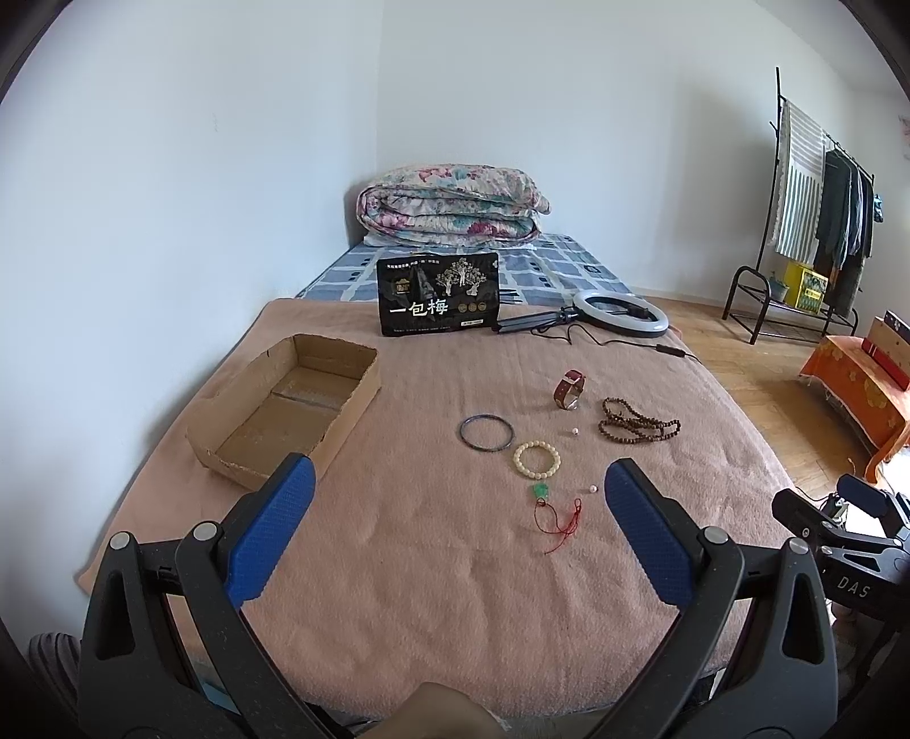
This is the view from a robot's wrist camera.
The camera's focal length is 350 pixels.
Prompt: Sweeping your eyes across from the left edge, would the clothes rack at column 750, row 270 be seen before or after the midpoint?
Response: after

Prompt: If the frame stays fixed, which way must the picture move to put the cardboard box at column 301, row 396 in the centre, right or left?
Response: right

